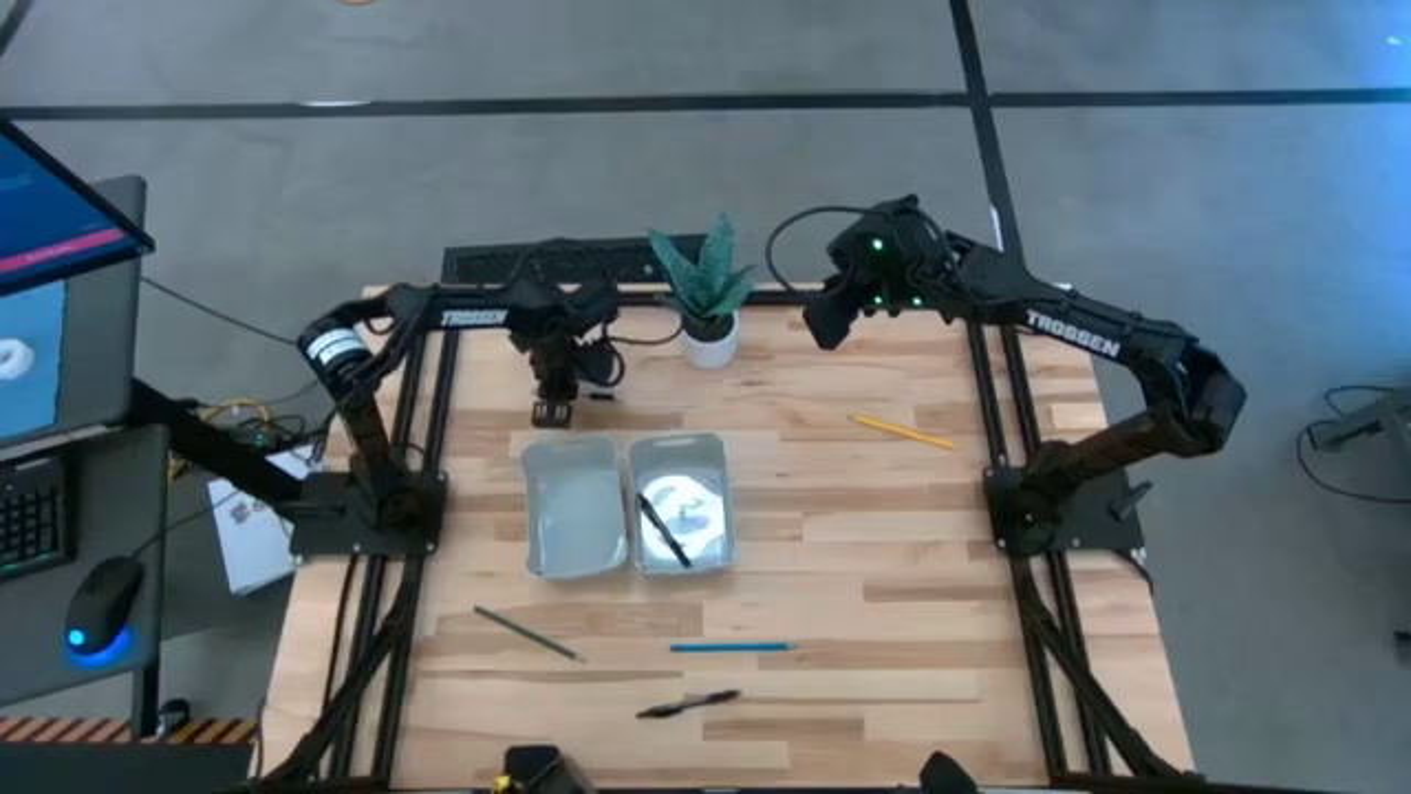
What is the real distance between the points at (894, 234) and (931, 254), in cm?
4.8
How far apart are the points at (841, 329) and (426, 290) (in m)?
0.48
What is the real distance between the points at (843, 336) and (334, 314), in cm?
57.3
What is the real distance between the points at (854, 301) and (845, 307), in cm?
1.6
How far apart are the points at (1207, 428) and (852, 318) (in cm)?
38.9
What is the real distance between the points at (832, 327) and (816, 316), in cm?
2.6
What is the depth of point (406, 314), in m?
0.72
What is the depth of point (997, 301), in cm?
71.2
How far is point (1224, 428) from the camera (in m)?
0.66
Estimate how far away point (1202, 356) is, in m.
0.68
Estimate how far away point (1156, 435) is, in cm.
70.3
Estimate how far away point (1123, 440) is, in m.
0.76
